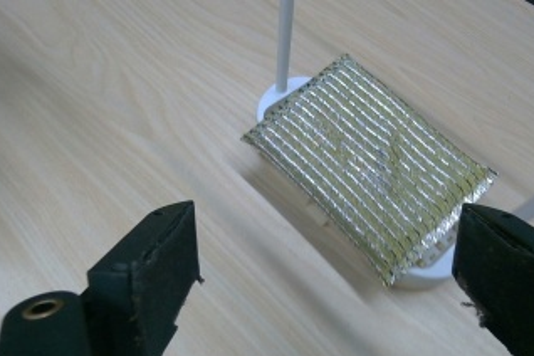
how long the glittery gold-and-silver striped cloth in real life
Around 13.4 cm.

Guess how far the glittery gold-and-silver striped cloth is from the lens.
Around 21.4 cm.

